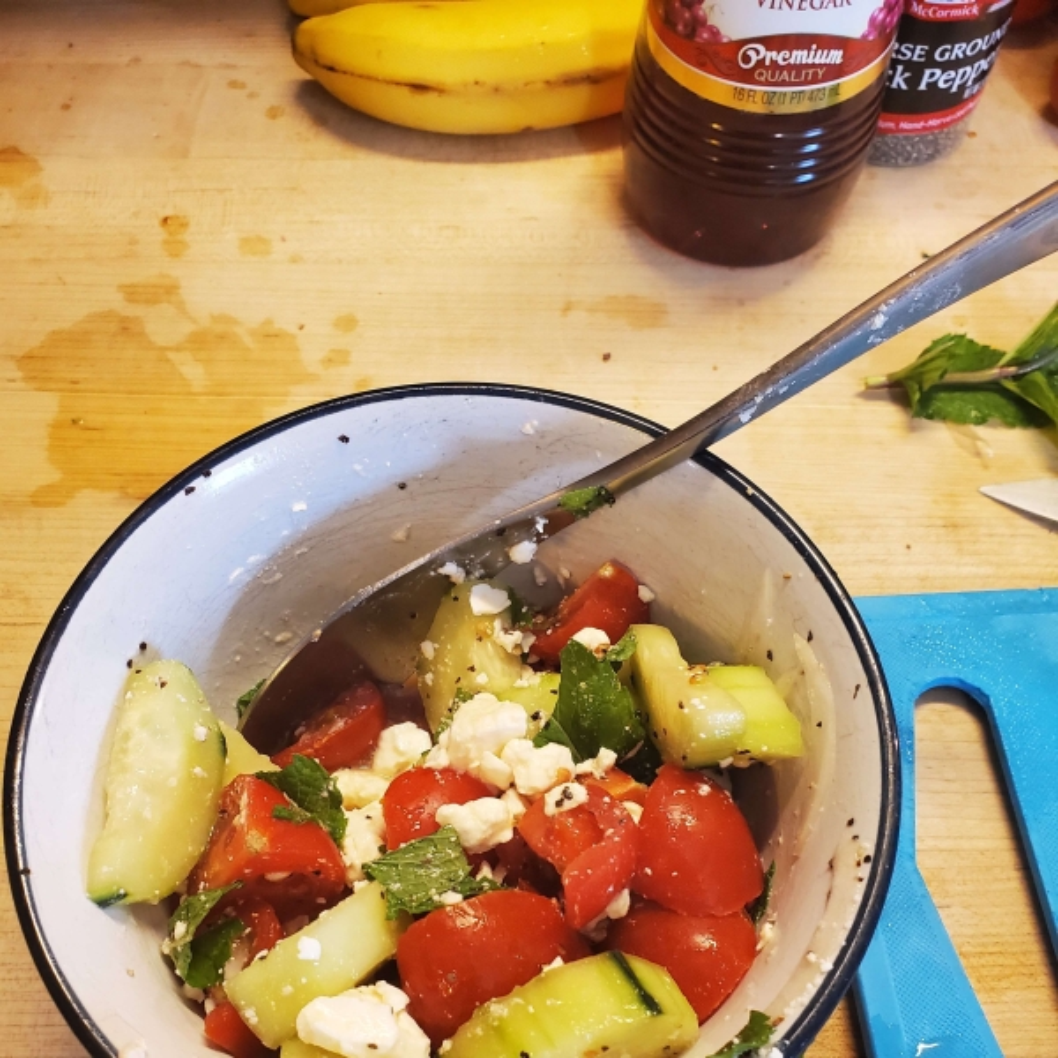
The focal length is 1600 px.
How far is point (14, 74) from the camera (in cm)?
45.5
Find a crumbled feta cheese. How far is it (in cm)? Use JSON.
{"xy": [480, 732], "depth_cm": 26.6}
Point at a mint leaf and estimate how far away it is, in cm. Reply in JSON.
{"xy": [961, 395], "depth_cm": 37.8}
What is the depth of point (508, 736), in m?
0.27
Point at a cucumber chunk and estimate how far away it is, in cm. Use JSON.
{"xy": [157, 787], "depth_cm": 25.5}
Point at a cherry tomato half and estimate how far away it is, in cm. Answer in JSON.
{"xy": [478, 954], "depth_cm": 24.2}
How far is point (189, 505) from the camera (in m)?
0.27
